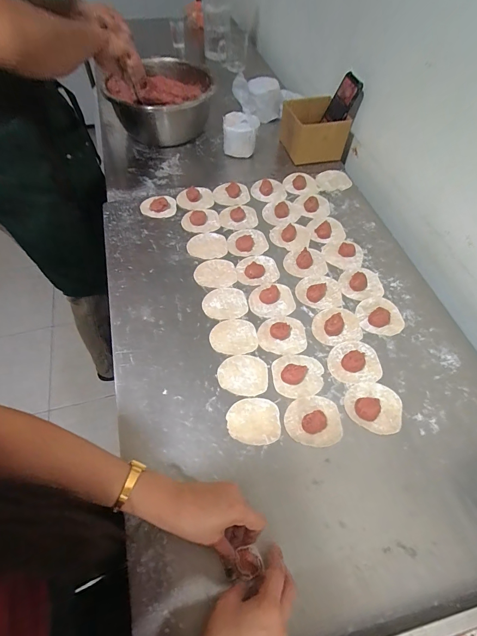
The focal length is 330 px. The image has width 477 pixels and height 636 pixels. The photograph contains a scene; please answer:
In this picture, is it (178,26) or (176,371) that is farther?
(178,26)

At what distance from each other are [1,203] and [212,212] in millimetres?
480

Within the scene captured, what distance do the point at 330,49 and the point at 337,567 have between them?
1239 millimetres

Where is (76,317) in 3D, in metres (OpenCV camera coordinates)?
(-0.503, -0.003, 1.037)

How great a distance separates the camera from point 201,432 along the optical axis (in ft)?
1.61

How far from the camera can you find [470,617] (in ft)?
1.13

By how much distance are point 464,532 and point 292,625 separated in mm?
246

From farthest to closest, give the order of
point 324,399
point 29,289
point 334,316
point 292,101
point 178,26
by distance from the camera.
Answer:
point 29,289, point 178,26, point 292,101, point 334,316, point 324,399

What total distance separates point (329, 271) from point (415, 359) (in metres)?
0.22

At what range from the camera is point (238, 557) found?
0.39 metres

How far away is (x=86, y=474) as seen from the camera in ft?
1.09

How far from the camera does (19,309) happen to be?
150.5 cm

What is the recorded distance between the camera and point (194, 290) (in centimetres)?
63.0

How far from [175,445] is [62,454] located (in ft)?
0.60

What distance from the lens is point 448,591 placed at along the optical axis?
0.40 metres

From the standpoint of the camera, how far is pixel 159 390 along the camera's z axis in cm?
52.1

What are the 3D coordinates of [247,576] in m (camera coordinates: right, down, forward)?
(0.010, 0.292, 0.378)

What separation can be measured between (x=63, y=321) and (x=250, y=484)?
4.234ft

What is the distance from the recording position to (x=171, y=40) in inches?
42.77

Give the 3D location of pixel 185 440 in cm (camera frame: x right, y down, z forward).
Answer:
(-7.6, 17.8, 48.4)

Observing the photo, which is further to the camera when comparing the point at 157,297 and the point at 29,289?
the point at 29,289

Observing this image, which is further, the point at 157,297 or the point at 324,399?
the point at 157,297

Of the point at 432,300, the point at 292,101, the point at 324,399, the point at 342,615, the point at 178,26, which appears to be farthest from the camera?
the point at 178,26
